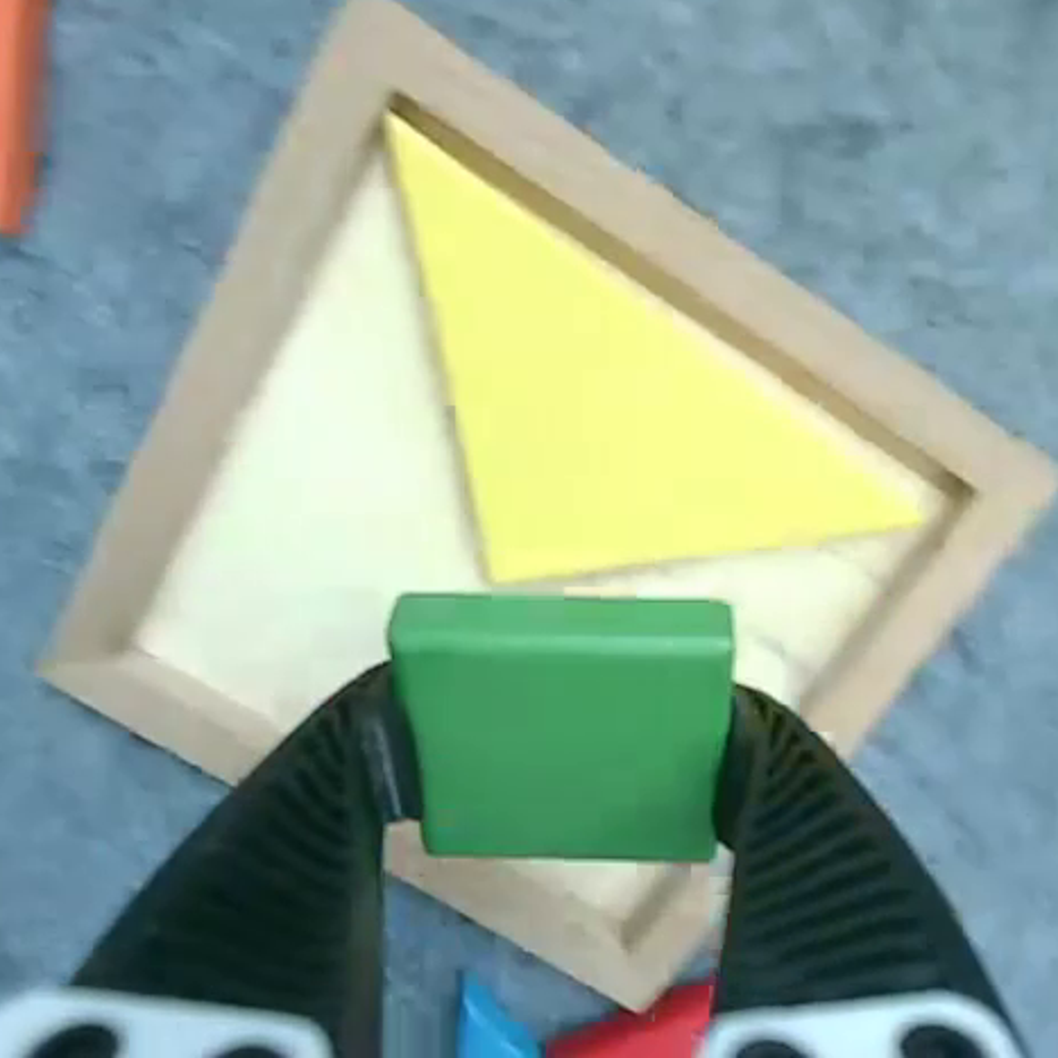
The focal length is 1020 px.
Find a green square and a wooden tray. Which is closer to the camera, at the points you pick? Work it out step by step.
Green square: pixel (572, 717), depth ≈ 11.7 cm
Wooden tray: pixel (259, 547), depth ≈ 17.1 cm
Depths: 11.7 < 17.1
Closer to the camera: green square
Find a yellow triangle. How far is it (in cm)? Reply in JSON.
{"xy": [621, 445], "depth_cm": 15.6}
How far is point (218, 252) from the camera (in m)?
0.158
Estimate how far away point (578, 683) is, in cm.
11.5
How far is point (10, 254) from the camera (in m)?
0.159
